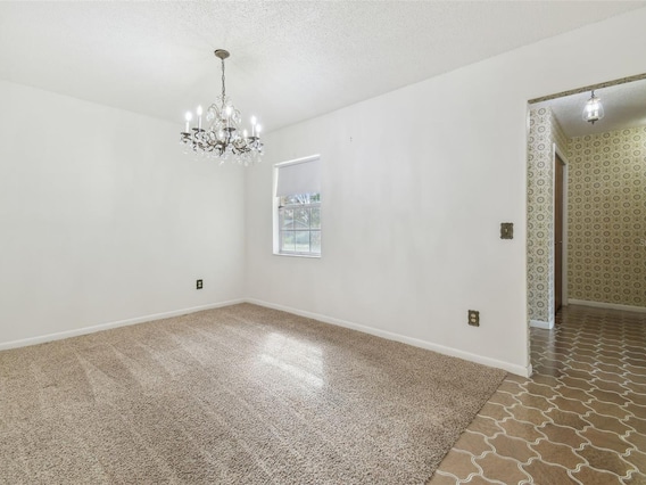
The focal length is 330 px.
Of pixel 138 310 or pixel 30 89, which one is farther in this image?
pixel 138 310

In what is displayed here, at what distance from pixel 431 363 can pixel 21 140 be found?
4318 millimetres

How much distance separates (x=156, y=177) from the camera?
159 inches

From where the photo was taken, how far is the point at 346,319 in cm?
377

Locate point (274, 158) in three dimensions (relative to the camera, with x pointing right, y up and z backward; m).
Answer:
(-0.69, 1.18, -4.58)

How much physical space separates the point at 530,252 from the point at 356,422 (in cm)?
315

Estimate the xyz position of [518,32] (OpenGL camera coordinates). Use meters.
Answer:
(1.38, 1.49, -2.36)

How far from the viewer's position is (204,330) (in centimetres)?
360

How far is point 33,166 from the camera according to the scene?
124 inches

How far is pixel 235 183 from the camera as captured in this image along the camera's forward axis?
4878 millimetres

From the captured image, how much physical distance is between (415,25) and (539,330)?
337cm

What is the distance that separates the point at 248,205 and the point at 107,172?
6.13 feet

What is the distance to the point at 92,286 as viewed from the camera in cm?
355

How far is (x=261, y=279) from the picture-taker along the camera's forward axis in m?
4.80

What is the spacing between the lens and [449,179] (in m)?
2.92

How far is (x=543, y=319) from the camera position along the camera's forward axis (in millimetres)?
3811

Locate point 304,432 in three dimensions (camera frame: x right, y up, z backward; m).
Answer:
(-0.11, -1.05, -1.80)

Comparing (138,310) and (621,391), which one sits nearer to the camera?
(621,391)

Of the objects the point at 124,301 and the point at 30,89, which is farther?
the point at 124,301

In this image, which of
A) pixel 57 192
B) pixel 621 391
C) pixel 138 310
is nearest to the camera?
pixel 621 391

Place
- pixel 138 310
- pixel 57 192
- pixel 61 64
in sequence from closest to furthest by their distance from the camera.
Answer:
pixel 61 64 < pixel 57 192 < pixel 138 310

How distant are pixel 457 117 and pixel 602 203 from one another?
3391 millimetres

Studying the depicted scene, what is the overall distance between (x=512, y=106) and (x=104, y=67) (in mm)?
3387
